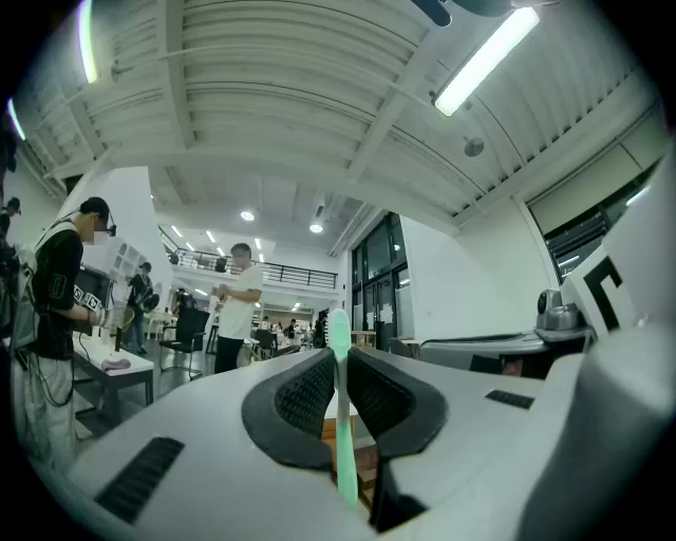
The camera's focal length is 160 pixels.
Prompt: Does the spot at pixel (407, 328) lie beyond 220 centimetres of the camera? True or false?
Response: true

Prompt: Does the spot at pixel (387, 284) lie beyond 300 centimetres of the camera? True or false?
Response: true

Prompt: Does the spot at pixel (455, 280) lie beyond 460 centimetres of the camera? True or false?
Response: false

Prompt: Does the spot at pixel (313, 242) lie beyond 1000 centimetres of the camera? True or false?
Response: false

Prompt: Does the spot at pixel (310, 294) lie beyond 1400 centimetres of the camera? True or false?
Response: false

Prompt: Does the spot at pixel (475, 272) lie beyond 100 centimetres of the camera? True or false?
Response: true

